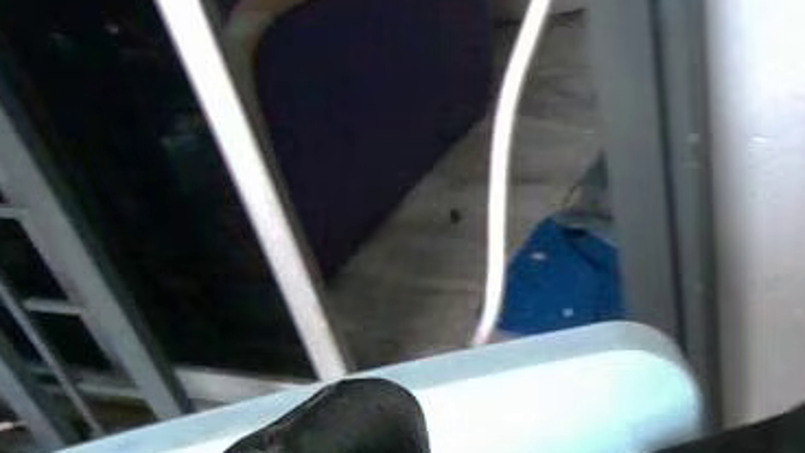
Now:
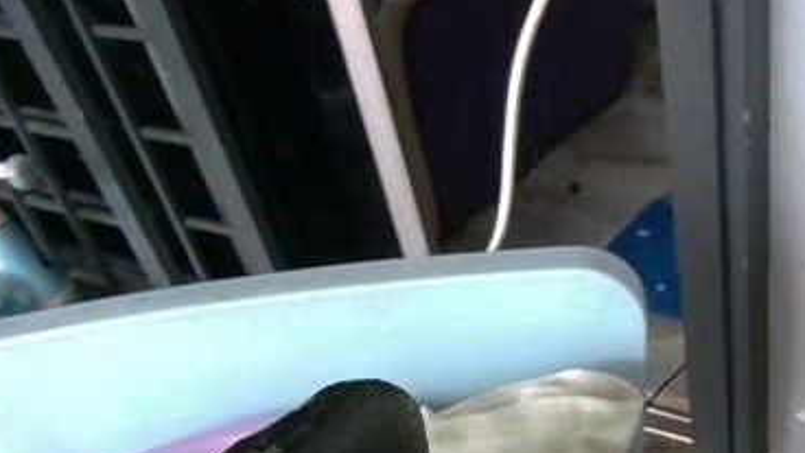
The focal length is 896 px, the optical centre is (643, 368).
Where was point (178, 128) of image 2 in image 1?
[0, 199]
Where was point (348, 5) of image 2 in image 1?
[200, 44]
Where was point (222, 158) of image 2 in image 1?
[66, 230]
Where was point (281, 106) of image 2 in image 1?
[127, 163]
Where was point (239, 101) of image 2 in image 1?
[78, 163]
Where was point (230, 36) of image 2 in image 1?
[58, 88]
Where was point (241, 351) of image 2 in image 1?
out of view
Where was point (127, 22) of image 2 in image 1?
out of view
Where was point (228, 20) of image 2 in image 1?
[52, 71]
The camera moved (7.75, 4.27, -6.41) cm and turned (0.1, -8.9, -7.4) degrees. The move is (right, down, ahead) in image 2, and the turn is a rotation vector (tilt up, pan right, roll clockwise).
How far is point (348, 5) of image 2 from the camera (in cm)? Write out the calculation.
Match in image 1: (200, 44)
Lens distortion: small
Corrected for the turn = (200, 44) rotated by (-0.1, 8.9, 7.4) degrees = (403, 22)
Disparity in x = 403 - 348 = 55 px
Pixels from centre = 403 - 643 = -240 px
Depth = (focal length × move right - pixels from centre × move ahead) / disparity = (896 × 7.75 - (-240) × (-6.41)) / 55 = (6944 - 1538.4) / 55 = 5405.6 / 55 = 98.3 cm
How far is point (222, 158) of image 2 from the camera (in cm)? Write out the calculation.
Match in image 1: (66, 230)
Lens distortion: small
Corrected for the turn = (66, 230) rotated by (-0.1, 8.9, 7.4) degrees = (266, 184)
Disparity in x = 266 - 222 = 44 px
Pixels from centre = 266 - 643 = -377 px
Depth = (focal length × move right - pixels from centre × move ahead) / disparity = (896 × 7.75 - (-377) × (-6.41)) / 44 = (6944 - 2416.57) / 44 = 4527.43 / 44 = 102.9 cm
